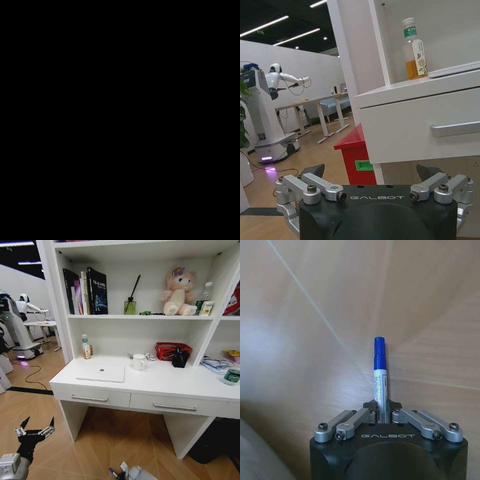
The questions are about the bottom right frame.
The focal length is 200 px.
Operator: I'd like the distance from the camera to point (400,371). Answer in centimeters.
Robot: It's 23.3 centimeters away.
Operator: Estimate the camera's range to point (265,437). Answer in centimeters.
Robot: Its depth is about 25.7 centimeters.
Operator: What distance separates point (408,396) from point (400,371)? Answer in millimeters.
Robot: I'd say 31 millimeters.
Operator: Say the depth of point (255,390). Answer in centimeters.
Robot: Around 26.8 centimeters.
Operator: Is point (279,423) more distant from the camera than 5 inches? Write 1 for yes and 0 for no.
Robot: 1
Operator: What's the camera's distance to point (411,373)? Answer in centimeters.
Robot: Close to 22.9 centimeters.
